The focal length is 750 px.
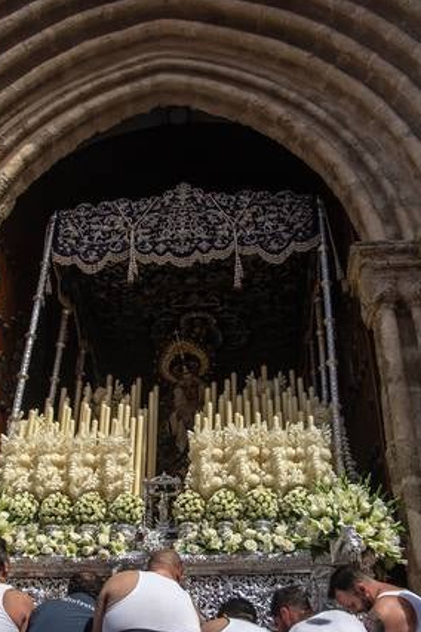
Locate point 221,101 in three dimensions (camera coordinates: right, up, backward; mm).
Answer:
(115, 2315, -8511)

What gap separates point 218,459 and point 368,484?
1.22m

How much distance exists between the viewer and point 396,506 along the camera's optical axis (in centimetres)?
571

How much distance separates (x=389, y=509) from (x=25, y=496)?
109 inches

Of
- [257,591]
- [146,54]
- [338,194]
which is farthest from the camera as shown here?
[146,54]

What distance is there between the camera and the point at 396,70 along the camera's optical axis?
7.61 meters

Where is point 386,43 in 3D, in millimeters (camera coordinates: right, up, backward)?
(1715, 2636, -7739)

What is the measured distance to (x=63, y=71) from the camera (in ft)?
28.4

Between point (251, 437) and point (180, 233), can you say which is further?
point (180, 233)

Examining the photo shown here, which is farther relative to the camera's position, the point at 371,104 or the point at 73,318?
the point at 73,318

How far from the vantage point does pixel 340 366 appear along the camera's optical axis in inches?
328

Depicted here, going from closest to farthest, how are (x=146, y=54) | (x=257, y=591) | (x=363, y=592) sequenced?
(x=363, y=592), (x=257, y=591), (x=146, y=54)

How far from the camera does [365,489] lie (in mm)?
5511

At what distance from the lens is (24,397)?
27.3 feet

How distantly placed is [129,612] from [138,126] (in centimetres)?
875

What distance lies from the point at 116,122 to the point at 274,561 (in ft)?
18.3

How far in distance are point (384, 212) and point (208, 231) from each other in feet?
7.56

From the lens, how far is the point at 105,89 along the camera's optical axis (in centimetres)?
869

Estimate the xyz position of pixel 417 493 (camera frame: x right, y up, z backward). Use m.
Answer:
(1.57, -1.35, -5.59)

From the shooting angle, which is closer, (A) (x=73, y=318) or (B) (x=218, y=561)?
(B) (x=218, y=561)

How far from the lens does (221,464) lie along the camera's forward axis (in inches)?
238

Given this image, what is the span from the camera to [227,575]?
5.06 m

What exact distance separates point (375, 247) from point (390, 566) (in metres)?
2.83
